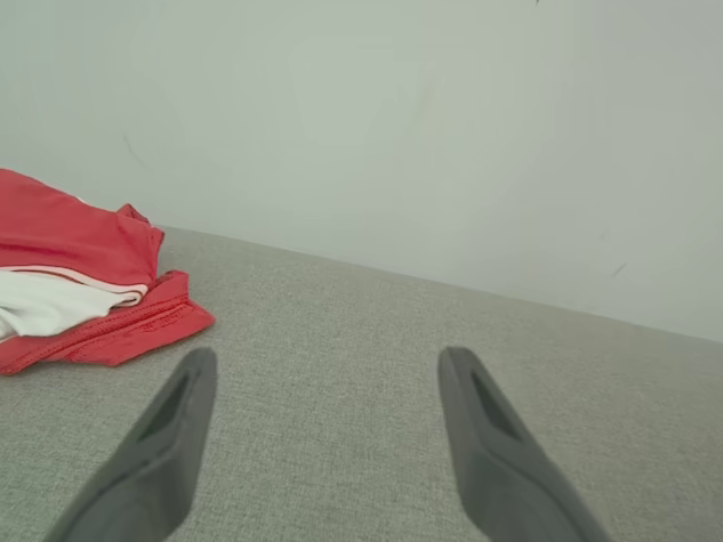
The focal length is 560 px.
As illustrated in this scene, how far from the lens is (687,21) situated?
0.580 metres

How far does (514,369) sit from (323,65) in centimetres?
39.8

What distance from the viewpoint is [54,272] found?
31.7cm

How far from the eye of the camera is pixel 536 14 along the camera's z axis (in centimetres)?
58.6

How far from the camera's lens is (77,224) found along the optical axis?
0.355 metres

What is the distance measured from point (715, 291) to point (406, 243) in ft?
1.185

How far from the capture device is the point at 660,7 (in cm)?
57.7

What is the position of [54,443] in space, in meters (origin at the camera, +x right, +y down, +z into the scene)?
(-0.141, 0.078, 0.237)

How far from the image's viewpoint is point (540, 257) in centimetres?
66.6

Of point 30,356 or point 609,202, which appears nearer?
point 30,356

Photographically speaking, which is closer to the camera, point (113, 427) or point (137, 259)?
point (113, 427)

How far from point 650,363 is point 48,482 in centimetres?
39.9

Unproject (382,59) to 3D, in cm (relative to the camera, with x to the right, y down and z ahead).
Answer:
(2.1, -21.5, 60.7)

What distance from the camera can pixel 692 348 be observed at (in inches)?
18.23

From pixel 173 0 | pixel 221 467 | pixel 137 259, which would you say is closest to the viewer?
pixel 221 467

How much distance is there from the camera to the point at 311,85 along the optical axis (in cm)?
61.9

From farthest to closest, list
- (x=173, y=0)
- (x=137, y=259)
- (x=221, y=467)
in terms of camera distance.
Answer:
(x=173, y=0), (x=137, y=259), (x=221, y=467)

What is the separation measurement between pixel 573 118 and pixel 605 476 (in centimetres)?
43.4

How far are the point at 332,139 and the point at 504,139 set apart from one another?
0.601 ft

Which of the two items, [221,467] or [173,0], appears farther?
[173,0]

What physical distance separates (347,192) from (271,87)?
0.454 feet

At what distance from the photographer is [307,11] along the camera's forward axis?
0.597m

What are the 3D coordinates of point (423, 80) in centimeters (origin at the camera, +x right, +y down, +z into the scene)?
(6.4, -19.5, 61.1)
